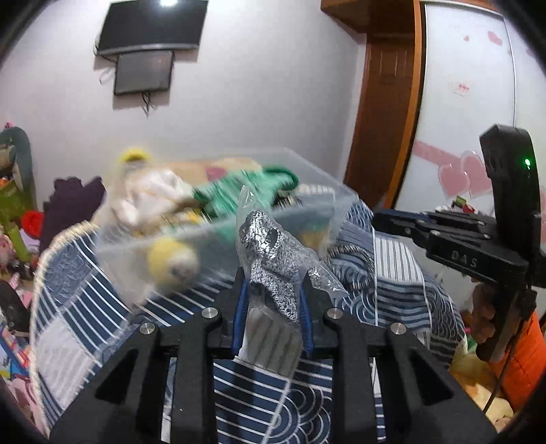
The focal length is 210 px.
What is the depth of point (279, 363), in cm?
13.9
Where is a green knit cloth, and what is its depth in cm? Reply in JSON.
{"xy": [220, 195], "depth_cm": 20.3}
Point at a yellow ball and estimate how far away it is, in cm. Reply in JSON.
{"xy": [173, 262], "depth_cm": 14.8}
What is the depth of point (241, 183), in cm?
21.1
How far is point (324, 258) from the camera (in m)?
0.242
